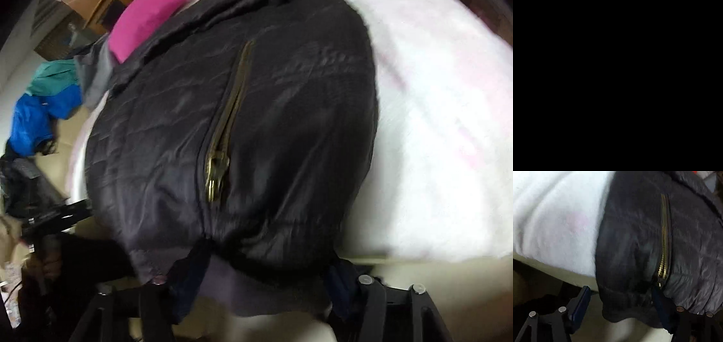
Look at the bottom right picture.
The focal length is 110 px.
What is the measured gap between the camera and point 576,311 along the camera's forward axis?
0.223ft

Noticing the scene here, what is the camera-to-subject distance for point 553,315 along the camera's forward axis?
0.194ft

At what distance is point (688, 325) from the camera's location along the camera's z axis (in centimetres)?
4.8

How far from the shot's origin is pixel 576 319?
0.06 meters

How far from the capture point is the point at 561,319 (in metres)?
0.06

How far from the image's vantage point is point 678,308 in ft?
0.23

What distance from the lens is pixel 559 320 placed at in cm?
5.5

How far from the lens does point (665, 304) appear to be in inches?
3.04

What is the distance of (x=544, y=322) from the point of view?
51 mm
